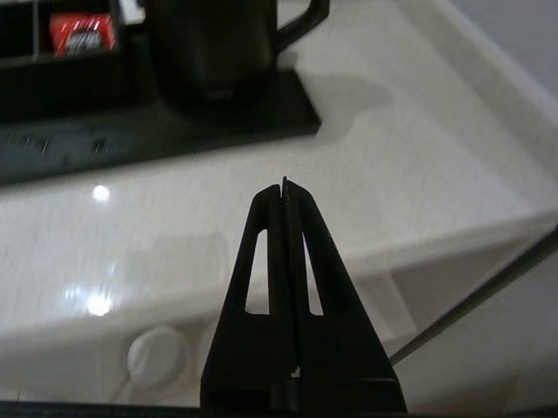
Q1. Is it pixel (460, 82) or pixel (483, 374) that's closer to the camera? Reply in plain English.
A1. Pixel (460, 82) is in front.

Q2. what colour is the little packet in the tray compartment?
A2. it's red.

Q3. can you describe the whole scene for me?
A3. a black two-fingered gripper reaches in from the bottom over the edge of a glossy, pale countertop. a dark tray sits at the top left, holding a dark container with a handle and a small packet in a compartment. below the counter edge there's a blurry pale area with a round white object.

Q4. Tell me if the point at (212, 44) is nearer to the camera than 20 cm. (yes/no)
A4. No

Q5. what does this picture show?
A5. a black gripper is pointing towards a pale, shiny countertop with a dark tray and a dark container with a handle on it.

